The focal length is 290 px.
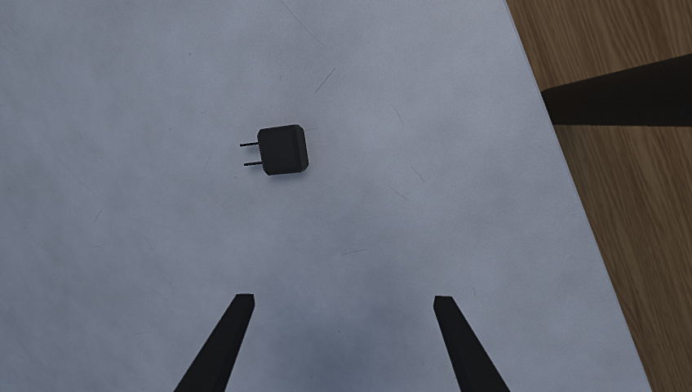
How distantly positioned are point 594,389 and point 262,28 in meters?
0.320

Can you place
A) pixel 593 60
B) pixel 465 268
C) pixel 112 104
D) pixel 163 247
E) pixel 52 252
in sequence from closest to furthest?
1. pixel 465 268
2. pixel 112 104
3. pixel 163 247
4. pixel 52 252
5. pixel 593 60

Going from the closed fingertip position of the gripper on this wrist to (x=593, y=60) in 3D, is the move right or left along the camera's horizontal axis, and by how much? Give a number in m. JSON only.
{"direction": "right", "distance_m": 0.583}

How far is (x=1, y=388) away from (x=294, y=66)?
1.676 ft

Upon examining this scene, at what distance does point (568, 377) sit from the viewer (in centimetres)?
19.3

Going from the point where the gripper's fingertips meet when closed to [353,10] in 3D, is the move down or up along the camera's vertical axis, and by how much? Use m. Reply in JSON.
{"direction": "up", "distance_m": 0.146}

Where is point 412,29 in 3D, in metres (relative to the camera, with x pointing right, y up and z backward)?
(0.038, 0.094, -0.162)

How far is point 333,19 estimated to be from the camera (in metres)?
0.169

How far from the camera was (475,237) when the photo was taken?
7.20 inches

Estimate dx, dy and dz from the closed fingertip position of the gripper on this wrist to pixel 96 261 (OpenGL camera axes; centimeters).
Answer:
(-22.2, -1.9, -14.9)

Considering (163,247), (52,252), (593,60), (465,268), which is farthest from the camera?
(593,60)

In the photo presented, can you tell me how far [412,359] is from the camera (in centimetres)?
21.5

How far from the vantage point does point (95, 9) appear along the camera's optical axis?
0.198 meters

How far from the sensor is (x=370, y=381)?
0.745 ft

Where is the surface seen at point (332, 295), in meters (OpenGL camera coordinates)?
(-0.010, -0.074, -0.215)

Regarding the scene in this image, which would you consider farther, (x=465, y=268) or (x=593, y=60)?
(x=593, y=60)

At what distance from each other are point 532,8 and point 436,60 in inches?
28.97

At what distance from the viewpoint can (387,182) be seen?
18.6 centimetres

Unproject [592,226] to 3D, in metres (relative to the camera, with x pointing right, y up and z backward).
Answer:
(0.654, -0.081, -0.760)

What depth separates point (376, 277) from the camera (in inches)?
8.03

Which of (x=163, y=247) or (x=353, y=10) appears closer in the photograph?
(x=353, y=10)

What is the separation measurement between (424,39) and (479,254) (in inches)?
5.33

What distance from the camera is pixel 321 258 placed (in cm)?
20.9

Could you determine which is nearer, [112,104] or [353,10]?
[353,10]

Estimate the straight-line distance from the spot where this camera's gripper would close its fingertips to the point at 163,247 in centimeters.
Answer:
19.9

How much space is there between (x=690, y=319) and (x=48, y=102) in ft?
4.403

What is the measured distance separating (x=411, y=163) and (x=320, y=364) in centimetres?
17.7
